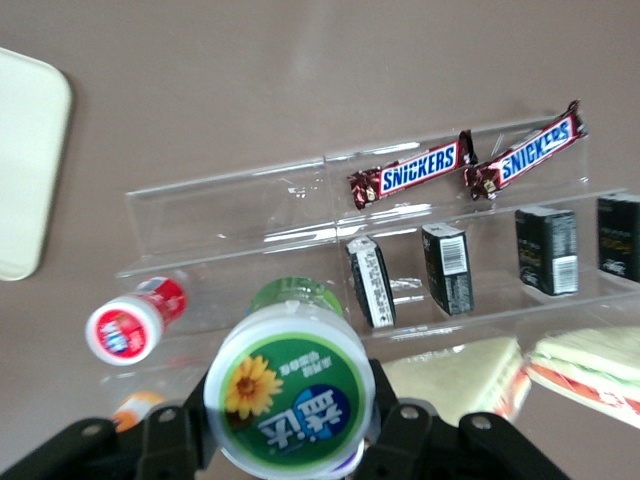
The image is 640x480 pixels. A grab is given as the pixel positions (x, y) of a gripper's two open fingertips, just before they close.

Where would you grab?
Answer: [[108, 289], [164, 354]]

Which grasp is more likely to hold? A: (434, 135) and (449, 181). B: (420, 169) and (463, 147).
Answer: A

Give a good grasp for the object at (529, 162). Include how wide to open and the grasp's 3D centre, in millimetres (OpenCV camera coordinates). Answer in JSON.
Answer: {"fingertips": [[456, 127], [469, 204]], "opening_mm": 88, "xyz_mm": [157, -84, 434]}

